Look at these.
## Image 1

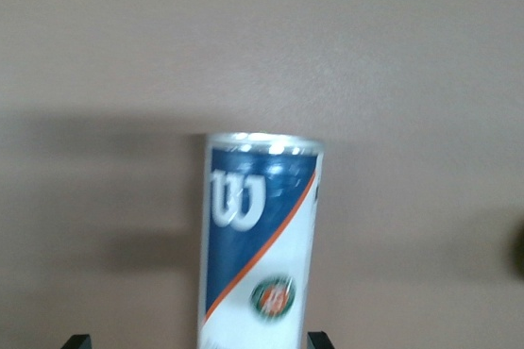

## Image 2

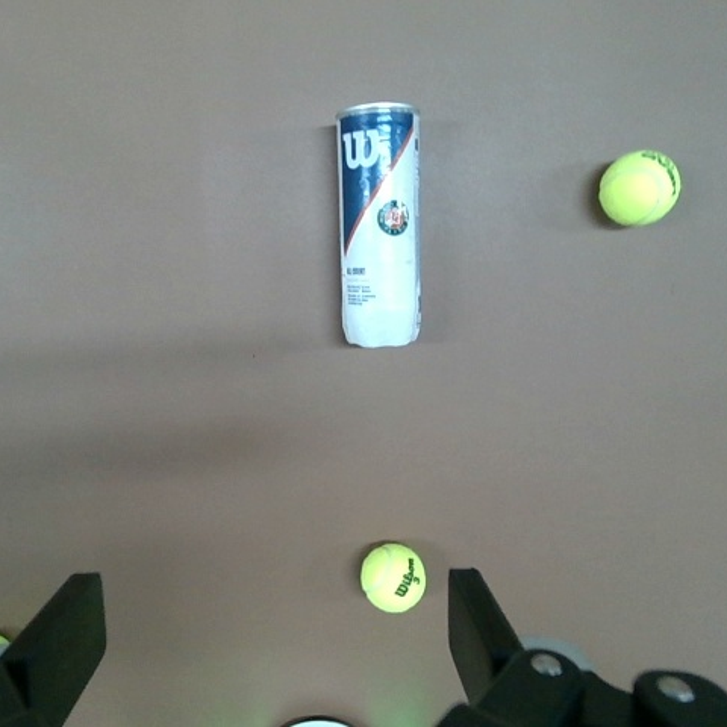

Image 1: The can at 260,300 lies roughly 56 mm from the fingertips.
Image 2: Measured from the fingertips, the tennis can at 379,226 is 396 mm away.
